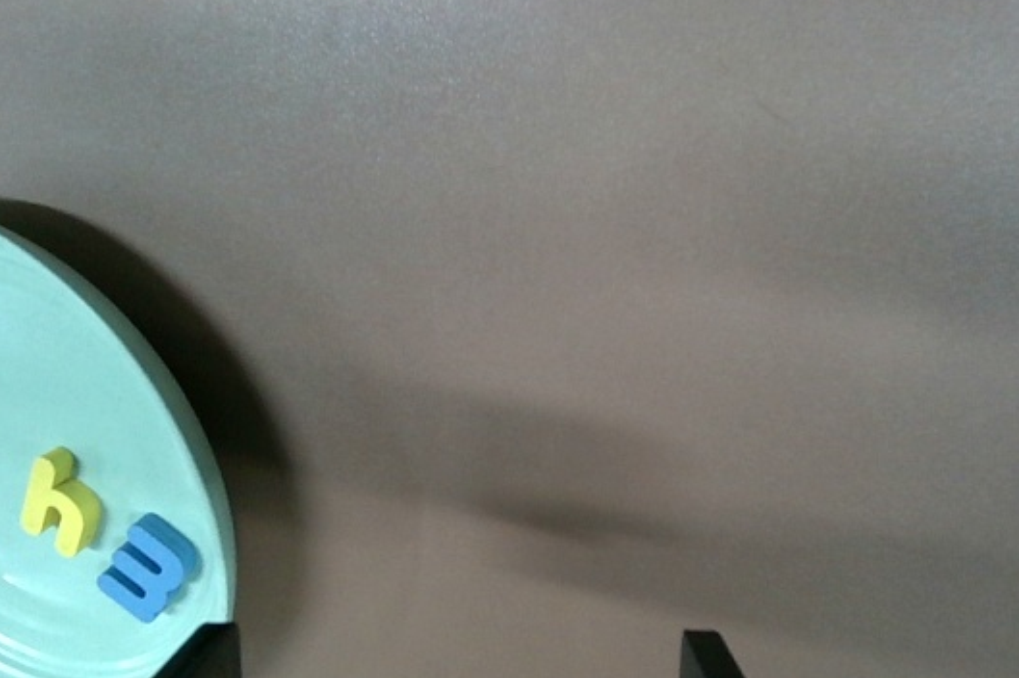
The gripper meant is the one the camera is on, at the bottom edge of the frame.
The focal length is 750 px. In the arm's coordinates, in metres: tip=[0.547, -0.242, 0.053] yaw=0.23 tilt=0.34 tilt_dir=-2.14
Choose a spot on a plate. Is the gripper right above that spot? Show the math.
Plate: at (16, 365)
Going straight down, the gripper lands at: (522, 533)
Error right in the image ≈ -0.169 m
Error up in the image ≈ 0.043 m
Image right, in the arm's axes = (cos(yaw), sin(yaw)) = (cos(0.23), sin(0.23)) = (0.974, 0.228)
Image up, in the arm's axes = (-sin(yaw), cos(yaw)) = (-0.228, 0.974)
Move = error right * image right + error up * image up = -0.169 * (0.974, 0.228) + 0.043 * (-0.228, 0.974) = (-0.174, 0.003) m
New position = tip + move = (0.547, -0.242) + (-0.174, 0.003) = (0.373, -0.239) m
Distance to move = sqrt((-0.174)^2 + 0.003^2) = 0.174 m
Lined up (within 0.02 m)? 0.174 >= 0.02, so no
